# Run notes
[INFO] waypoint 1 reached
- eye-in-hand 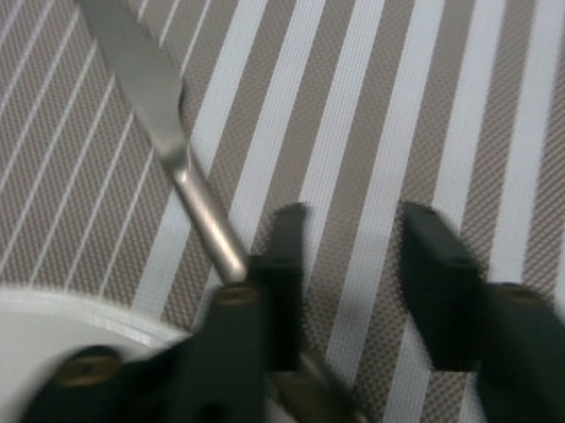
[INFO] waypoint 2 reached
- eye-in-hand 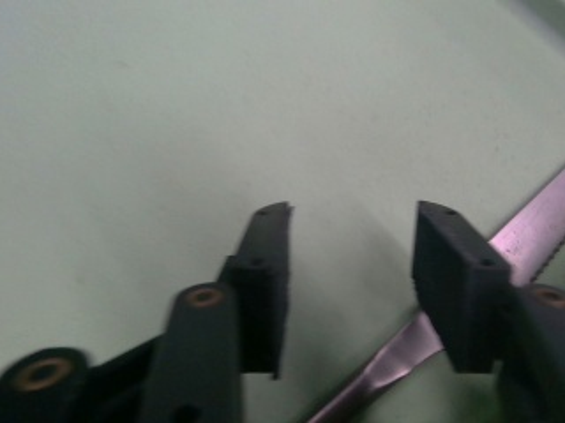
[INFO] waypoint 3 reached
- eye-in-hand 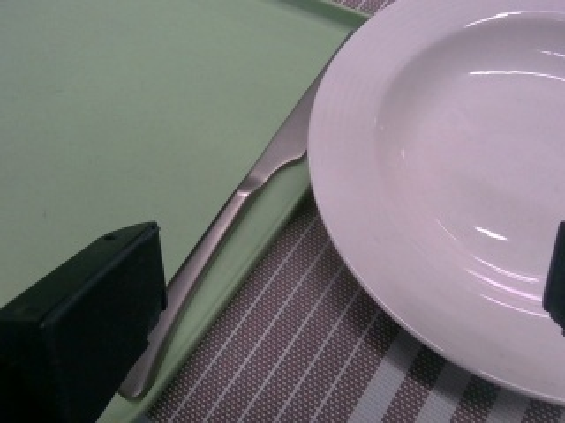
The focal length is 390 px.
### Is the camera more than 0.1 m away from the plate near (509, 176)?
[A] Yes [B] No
[A]

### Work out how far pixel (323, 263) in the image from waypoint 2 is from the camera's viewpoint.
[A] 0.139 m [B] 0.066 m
[A]

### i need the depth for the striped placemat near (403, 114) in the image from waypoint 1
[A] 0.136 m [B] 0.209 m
[A]

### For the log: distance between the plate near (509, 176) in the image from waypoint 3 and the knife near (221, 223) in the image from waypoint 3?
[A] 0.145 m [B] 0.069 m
[A]

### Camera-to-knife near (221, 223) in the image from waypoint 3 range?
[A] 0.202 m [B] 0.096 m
[A]

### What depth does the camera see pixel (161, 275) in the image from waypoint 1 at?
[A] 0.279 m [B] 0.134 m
[B]

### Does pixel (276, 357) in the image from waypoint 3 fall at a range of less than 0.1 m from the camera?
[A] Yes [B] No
[B]

